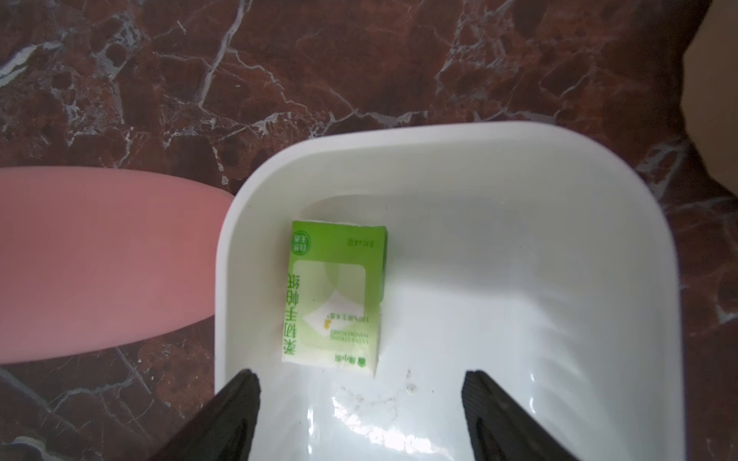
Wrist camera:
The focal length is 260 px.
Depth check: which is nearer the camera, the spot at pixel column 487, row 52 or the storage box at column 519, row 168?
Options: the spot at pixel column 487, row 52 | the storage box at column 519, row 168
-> the storage box at column 519, row 168
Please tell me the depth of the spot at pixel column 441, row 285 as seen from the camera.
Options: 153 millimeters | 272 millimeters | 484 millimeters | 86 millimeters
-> 153 millimeters
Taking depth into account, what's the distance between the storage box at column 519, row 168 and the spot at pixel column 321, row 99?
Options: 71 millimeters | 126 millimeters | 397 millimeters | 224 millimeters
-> 126 millimeters
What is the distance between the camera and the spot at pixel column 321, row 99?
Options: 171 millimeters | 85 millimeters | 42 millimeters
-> 171 millimeters
